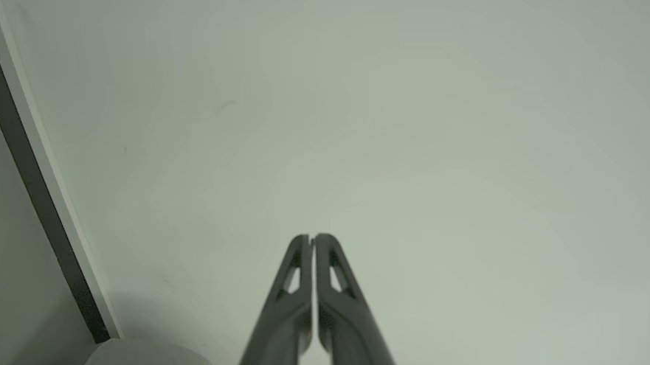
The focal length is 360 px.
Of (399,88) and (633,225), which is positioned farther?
(633,225)

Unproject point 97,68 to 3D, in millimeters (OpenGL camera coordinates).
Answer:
(-337, 170, -526)

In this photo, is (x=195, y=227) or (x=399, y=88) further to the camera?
(x=195, y=227)

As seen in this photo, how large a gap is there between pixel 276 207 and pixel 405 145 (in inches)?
9.57

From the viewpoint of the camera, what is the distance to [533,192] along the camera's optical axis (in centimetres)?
63.8

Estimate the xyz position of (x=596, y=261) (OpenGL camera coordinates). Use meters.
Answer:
(0.530, -0.154, -0.705)

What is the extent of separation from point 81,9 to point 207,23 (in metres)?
0.176

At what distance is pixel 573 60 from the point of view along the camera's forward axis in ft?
1.792

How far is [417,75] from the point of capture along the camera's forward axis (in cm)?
55.1

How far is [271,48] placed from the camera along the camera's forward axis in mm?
525

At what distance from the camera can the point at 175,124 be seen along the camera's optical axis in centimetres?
56.8

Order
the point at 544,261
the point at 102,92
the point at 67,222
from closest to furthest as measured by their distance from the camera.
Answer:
the point at 102,92, the point at 67,222, the point at 544,261

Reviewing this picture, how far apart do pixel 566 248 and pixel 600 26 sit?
0.387 meters

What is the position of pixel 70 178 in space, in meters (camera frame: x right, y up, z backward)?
(-0.443, 0.009, -0.601)

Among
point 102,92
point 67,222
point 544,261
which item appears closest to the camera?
point 102,92

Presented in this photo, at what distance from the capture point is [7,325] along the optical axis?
0.537 metres

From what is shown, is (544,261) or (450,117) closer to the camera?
(450,117)

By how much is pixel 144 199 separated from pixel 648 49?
2.690 feet

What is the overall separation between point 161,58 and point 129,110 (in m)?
0.100

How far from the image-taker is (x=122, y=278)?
27.58 inches

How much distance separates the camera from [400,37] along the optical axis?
528 millimetres

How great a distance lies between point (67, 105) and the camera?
0.547 m

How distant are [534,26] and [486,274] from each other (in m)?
0.445
